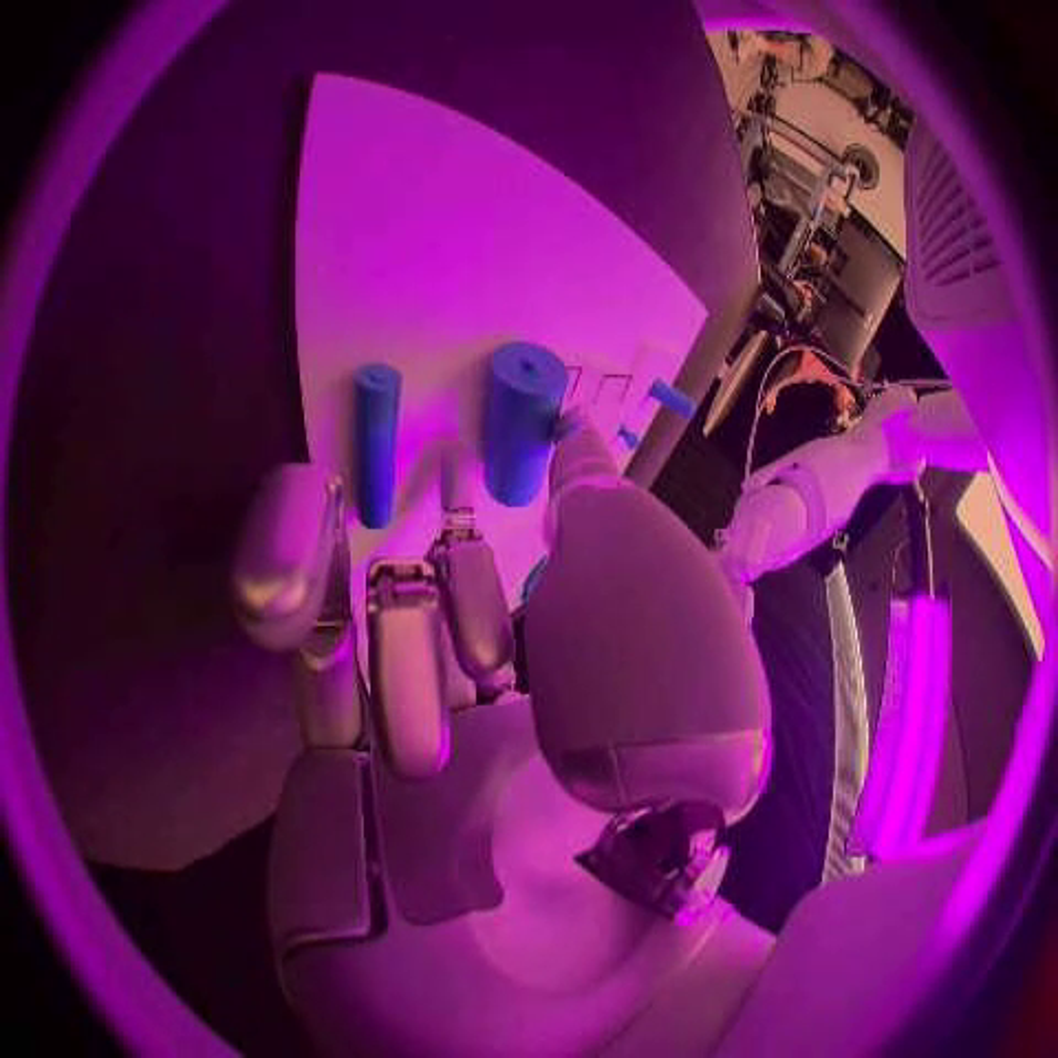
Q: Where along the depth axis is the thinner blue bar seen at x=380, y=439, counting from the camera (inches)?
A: It's roughly 3.4 inches from the lens.
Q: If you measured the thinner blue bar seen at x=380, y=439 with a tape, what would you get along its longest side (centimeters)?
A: Maybe 4.9 centimeters.
